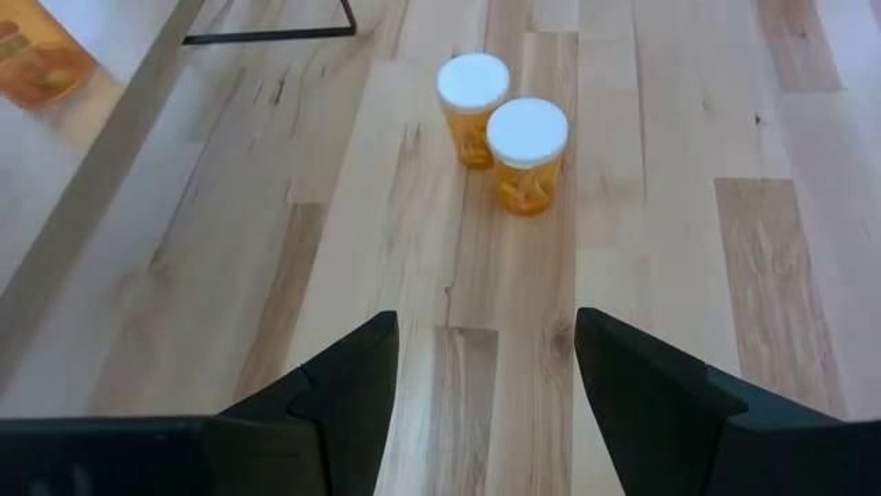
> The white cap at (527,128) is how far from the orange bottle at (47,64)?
~22.7cm
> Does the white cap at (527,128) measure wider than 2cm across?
yes
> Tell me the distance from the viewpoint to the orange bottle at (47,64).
~19.1cm
